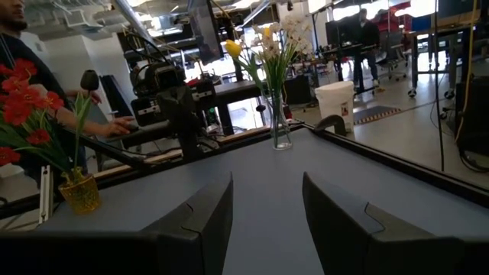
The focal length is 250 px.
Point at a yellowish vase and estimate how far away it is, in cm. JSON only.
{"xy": [80, 194], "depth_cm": 56.4}
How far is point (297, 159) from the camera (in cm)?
60.4
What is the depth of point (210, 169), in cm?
66.1
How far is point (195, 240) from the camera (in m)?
0.054
